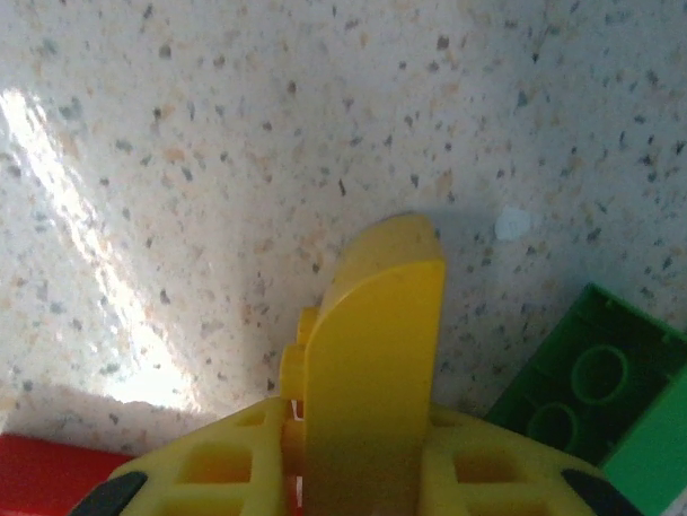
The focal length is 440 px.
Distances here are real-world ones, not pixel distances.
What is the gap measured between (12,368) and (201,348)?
0.132ft

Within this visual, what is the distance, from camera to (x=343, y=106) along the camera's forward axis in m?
0.085

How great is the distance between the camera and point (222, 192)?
0.088 meters

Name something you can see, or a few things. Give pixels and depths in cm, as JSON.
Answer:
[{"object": "red brick", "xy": [37, 475], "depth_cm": 9.2}, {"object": "green brick", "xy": [592, 402], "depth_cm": 8.6}]

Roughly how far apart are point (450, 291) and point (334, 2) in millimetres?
63

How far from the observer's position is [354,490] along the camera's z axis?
73 mm

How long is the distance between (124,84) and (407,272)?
0.062 meters

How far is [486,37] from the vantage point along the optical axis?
84 millimetres

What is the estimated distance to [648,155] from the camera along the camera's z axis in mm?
94

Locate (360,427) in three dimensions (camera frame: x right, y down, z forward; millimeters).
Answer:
(3, 27, 69)

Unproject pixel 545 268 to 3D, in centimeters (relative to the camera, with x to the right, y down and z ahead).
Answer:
(4.6, 0.2, 10.0)

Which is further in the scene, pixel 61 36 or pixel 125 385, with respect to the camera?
pixel 125 385

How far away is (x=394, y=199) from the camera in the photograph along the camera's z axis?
0.092 m

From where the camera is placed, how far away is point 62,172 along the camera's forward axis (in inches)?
3.29

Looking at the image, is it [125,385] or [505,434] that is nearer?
[505,434]

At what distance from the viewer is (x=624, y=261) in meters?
0.101

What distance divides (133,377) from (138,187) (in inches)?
1.68
